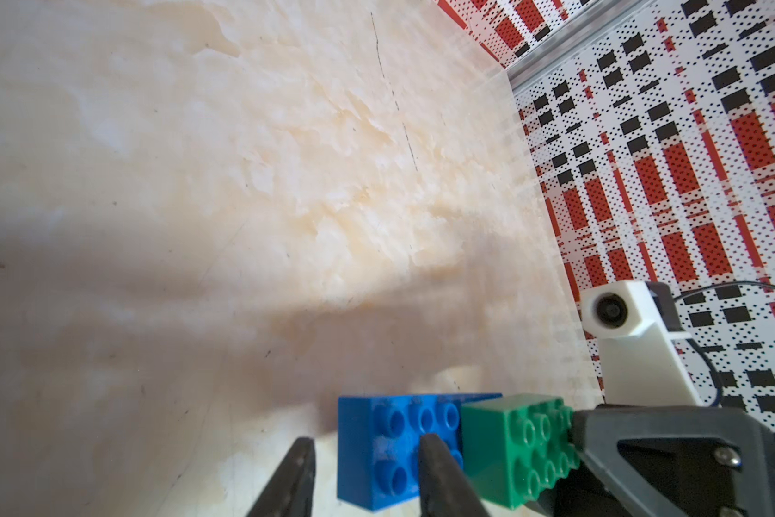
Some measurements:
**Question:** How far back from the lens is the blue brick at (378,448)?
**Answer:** 10.2 centimeters

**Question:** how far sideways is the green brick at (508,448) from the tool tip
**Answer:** right by 5.2 centimeters

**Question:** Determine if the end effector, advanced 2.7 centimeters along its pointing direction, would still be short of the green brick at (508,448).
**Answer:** no

